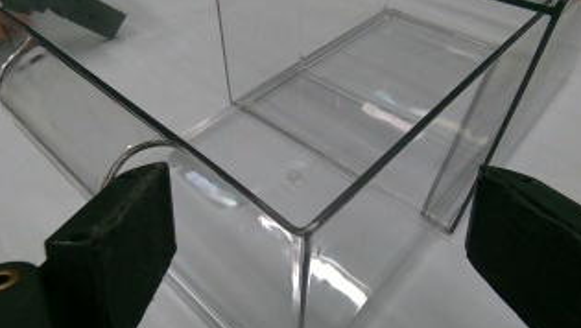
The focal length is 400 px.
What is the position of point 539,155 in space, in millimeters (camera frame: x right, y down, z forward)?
(143, -5, 230)

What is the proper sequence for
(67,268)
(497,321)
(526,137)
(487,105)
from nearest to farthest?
(67,268), (487,105), (497,321), (526,137)

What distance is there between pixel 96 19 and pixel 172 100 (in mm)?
78

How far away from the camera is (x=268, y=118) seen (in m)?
0.250

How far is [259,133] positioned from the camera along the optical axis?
0.241m

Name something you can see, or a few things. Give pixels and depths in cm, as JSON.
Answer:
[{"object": "box", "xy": [340, 91], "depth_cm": 27.1}]

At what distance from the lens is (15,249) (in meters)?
0.185

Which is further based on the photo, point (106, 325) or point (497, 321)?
point (497, 321)

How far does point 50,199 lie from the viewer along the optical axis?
0.677 ft

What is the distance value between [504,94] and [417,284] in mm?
87

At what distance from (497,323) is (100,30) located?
0.739 ft

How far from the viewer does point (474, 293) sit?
170mm

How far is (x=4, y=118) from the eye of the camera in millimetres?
252

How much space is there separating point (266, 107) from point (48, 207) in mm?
135

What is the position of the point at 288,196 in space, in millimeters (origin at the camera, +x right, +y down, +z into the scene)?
(-1, 17, 208)

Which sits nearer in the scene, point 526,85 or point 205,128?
point 526,85

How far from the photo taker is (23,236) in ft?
0.624

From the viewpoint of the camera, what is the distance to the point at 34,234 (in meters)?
0.191
